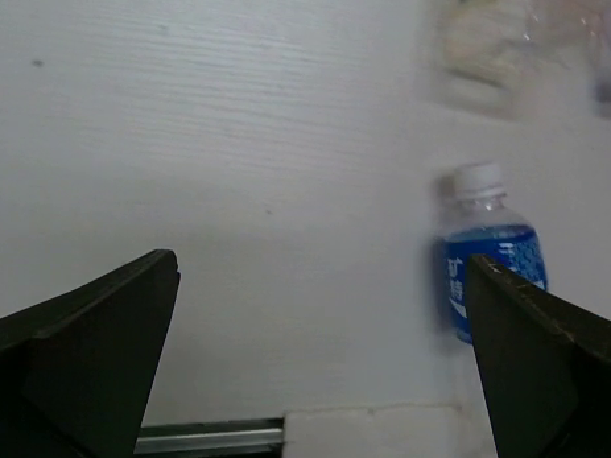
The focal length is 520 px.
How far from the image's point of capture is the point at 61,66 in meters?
0.285

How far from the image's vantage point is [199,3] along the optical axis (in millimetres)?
299

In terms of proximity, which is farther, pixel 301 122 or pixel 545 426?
pixel 301 122

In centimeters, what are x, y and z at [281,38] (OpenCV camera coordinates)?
(-1.4, -11.6, 31.3)

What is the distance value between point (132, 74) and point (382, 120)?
154 mm

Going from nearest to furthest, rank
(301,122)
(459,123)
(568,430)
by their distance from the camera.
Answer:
(568,430)
(301,122)
(459,123)

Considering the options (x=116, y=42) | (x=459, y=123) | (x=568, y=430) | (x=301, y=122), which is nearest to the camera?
(x=568, y=430)

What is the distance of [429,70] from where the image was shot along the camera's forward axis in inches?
13.39

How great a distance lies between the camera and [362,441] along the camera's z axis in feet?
1.162

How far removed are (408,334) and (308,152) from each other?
143mm

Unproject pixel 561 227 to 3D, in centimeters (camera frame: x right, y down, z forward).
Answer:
(19.4, -0.1, 38.2)

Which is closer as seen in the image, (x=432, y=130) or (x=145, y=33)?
(x=145, y=33)

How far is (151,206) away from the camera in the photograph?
0.305 m

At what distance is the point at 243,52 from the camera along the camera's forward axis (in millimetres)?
308

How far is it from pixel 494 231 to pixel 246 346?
6.77 inches

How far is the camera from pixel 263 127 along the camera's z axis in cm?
31.6

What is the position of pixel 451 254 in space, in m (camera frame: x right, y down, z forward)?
(0.095, 0.016, 0.331)

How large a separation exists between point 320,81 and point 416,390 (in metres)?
0.221

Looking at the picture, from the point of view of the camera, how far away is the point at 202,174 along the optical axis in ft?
1.019

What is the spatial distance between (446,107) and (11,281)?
0.936 feet

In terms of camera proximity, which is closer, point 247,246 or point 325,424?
point 247,246

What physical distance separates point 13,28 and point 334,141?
0.188 metres

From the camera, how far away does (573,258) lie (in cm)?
38.8
